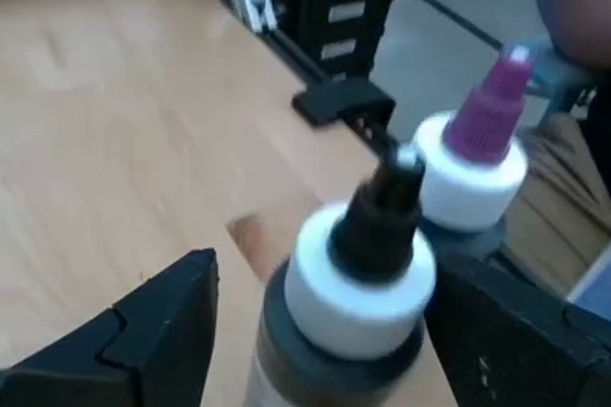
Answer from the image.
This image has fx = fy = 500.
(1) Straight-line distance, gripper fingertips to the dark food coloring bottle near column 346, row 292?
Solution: 0.027 meters.
